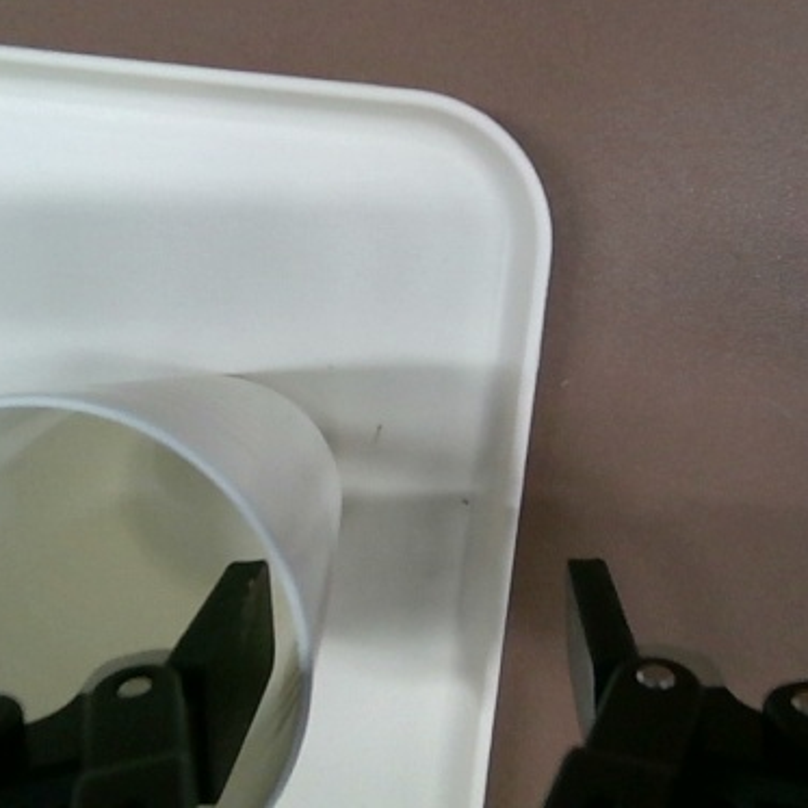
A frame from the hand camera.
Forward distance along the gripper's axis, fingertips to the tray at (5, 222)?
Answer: About 4.5 cm.
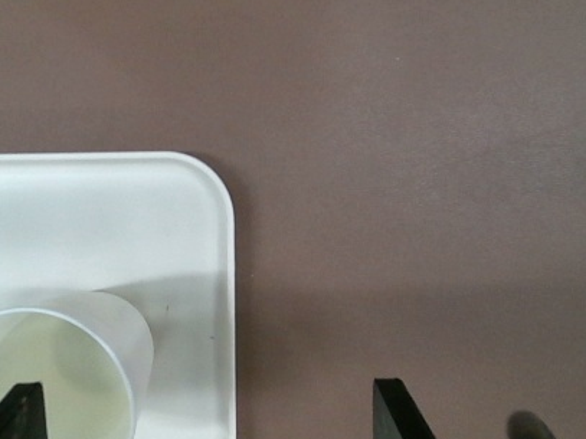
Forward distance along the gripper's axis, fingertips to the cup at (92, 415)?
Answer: About 10.9 cm.
